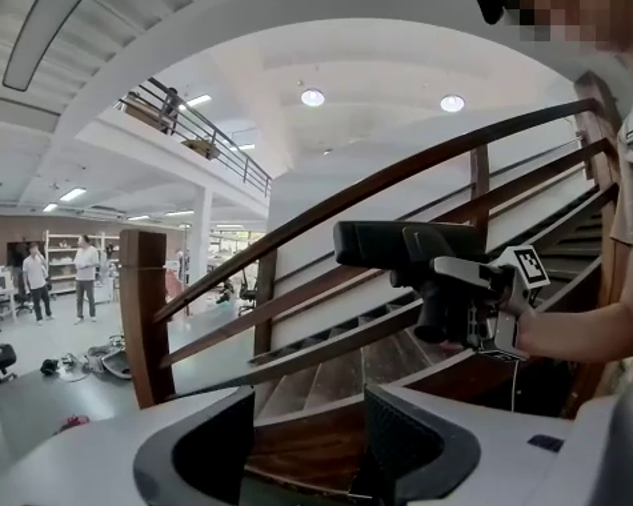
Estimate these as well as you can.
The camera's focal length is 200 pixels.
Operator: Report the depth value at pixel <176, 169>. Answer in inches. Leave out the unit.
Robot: 105
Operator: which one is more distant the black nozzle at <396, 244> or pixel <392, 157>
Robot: pixel <392, 157>
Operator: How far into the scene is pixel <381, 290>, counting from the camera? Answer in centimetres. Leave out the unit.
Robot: 177
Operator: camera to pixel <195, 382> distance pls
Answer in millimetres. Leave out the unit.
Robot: 1465
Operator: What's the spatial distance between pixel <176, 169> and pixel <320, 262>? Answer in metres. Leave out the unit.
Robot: 2.68
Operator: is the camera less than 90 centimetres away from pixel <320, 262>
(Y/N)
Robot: N
